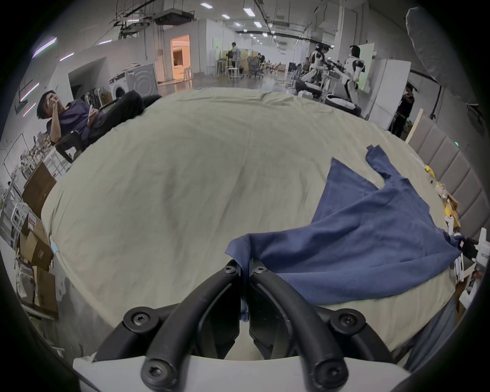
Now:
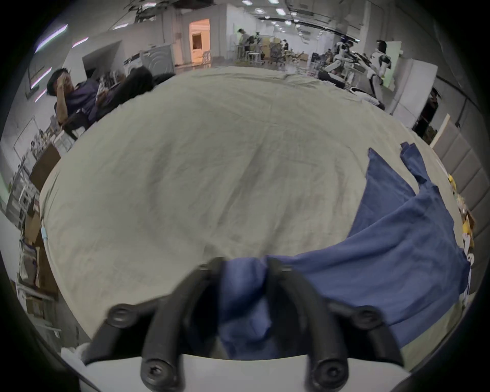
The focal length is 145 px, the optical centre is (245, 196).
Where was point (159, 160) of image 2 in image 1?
[168, 182]
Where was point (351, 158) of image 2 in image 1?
[314, 168]
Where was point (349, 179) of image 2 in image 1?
[311, 185]
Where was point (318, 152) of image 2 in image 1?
[286, 167]
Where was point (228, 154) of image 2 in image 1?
[220, 175]
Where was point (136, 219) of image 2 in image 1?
[157, 226]
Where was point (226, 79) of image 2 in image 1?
[210, 103]
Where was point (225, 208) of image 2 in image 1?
[223, 212]
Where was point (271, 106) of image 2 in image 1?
[249, 130]
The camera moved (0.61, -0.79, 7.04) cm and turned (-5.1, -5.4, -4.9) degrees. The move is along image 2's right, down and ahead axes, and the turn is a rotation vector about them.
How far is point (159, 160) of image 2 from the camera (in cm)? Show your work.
In image 1: (168, 182)
Lens distortion: too large to triangulate
Depth ≈ 17.4 cm
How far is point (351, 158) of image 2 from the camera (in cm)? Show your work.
In image 1: (314, 168)
Lens distortion: too large to triangulate
Depth ≈ 18.9 cm
